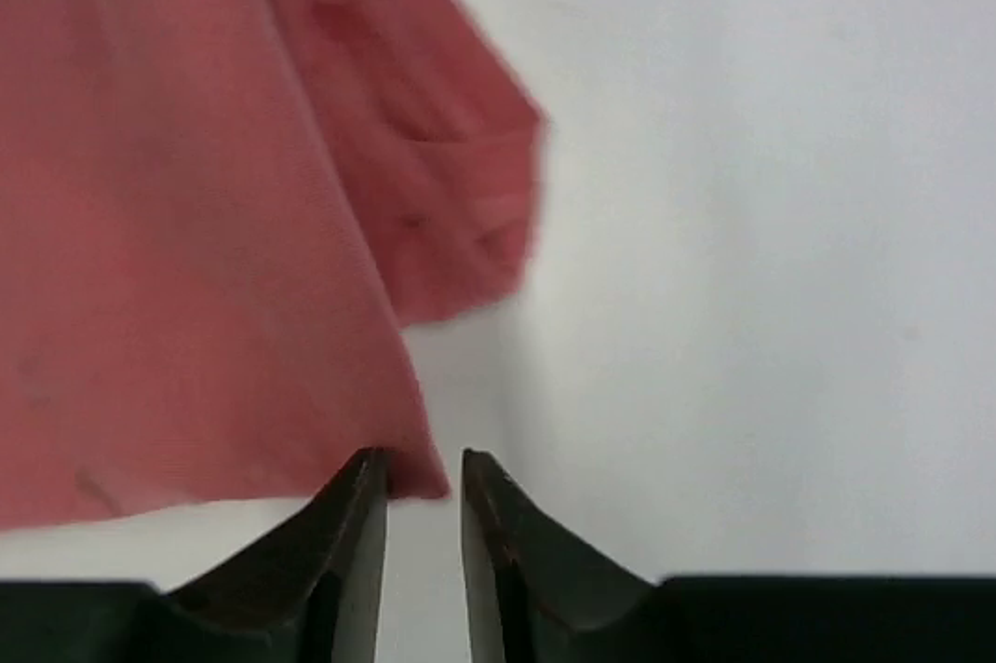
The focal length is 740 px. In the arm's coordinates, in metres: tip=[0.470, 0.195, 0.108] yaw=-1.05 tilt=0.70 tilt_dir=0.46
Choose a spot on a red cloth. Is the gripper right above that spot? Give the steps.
Red cloth: pixel (157, 183)
Going straight down, the gripper lands at: (411, 380)
Gap right in the image ~ -0.067 m
Gap up in the image ~ 0.062 m
Image right, in the arm's axes = (cos(yaw), sin(yaw)) = (cos(-1.05), sin(-1.05)) = (0.498, -0.867)
Image up, in the arm's axes = (-sin(yaw), cos(yaw)) = (0.867, 0.498)
Move = gap right * image right + gap up * image up = -0.067 * (0.498, -0.867) + 0.062 * (0.867, 0.498) = (0.020, 0.089) m
Target = tip + move = (0.470, 0.195) + (0.020, 0.089) = (0.490, 0.284) m
Length of the move = sqrt(0.020**2 + 0.089**2) = 0.091 m
Lined up (within 0.02 m)? 0.091 >= 0.02, so no
